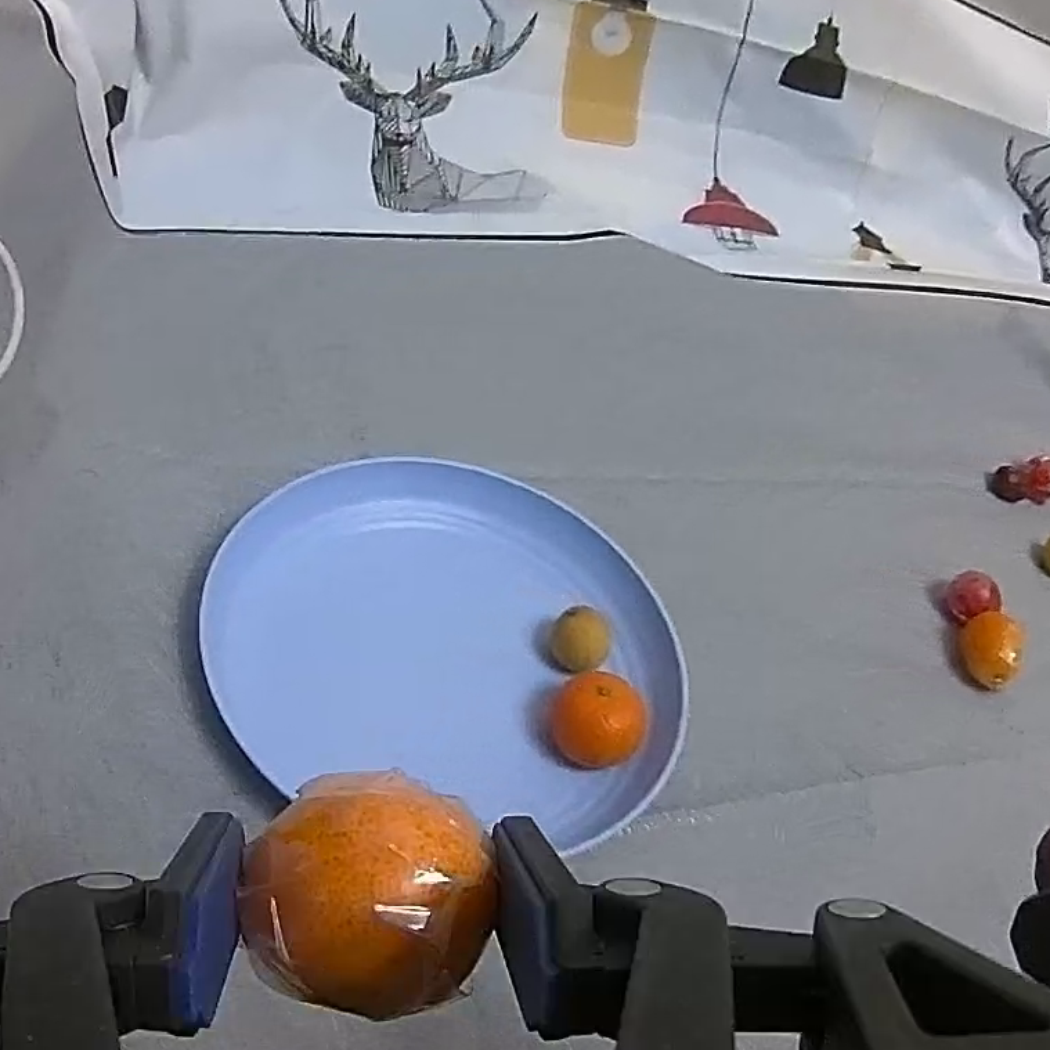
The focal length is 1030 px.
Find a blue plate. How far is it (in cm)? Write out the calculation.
Location: (376, 612)
Opposite edges: (202, 592), (687, 696)
Span in pixels = √((687 − 202)² + (696 − 592)²) = 496 px
Actual span ≈ 19.7 cm
Depth = focal length × actual span / span in pixels = 1030 × 19.7 / 496 = 40.9 cm
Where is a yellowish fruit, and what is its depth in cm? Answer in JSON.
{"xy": [577, 637], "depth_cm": 41.5}
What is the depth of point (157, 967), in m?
0.093
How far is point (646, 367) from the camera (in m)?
0.569
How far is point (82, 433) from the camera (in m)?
0.430
